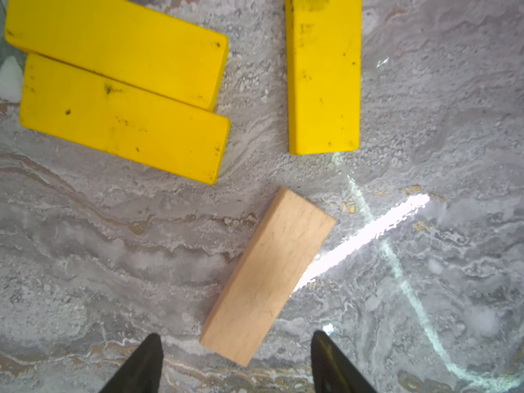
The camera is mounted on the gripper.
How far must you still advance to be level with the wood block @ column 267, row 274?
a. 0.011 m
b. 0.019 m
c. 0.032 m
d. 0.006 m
c.
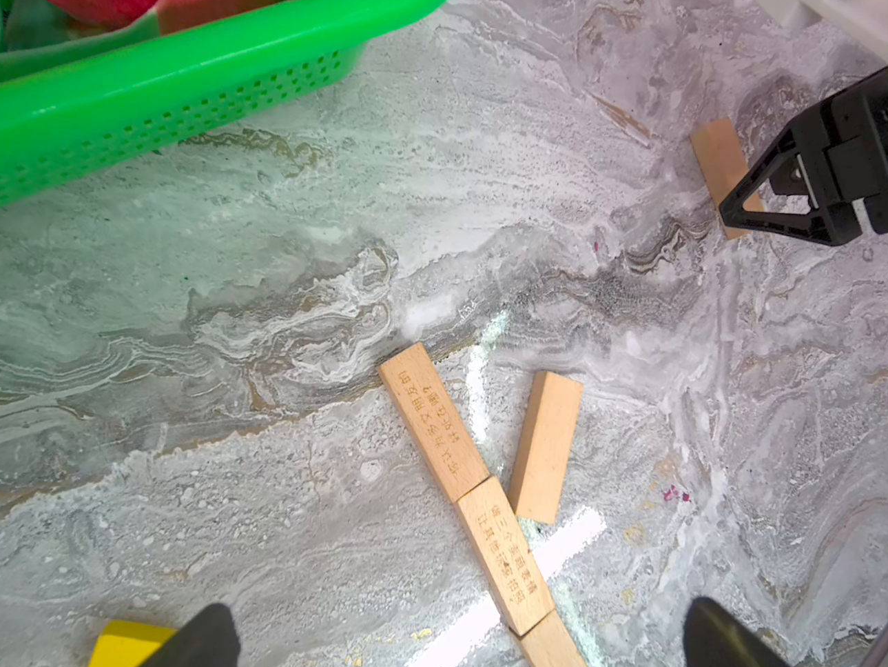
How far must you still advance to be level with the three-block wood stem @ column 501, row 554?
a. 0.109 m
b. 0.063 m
a.
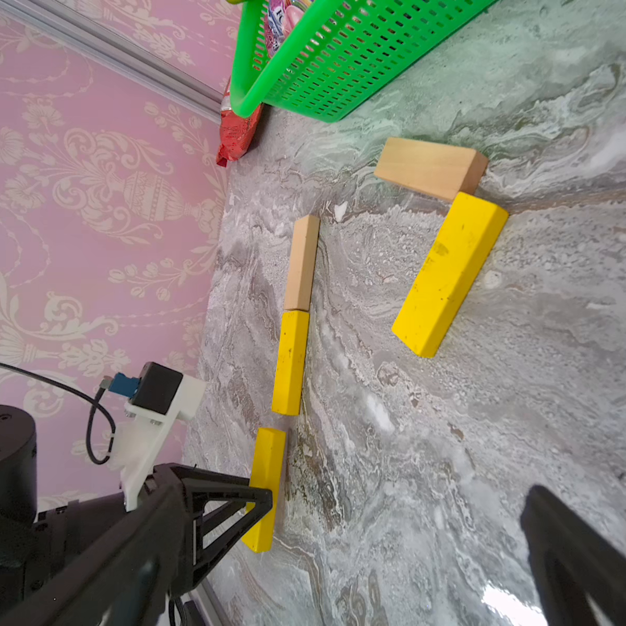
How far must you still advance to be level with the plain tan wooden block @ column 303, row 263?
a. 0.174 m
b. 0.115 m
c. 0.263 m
c.
